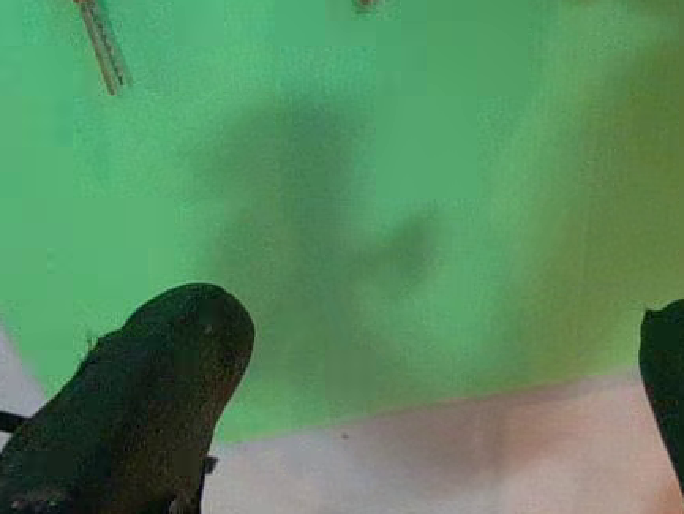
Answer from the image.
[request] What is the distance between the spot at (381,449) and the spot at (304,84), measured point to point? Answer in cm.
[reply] It comes to 25.4 cm.
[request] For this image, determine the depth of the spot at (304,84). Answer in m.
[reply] Roughly 0.261 m from the viewpoint.
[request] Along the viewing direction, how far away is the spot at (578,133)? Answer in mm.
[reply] That's 286 mm.
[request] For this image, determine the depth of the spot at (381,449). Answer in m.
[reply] It's about 0.419 m away.
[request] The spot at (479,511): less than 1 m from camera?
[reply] yes
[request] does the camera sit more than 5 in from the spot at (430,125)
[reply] yes
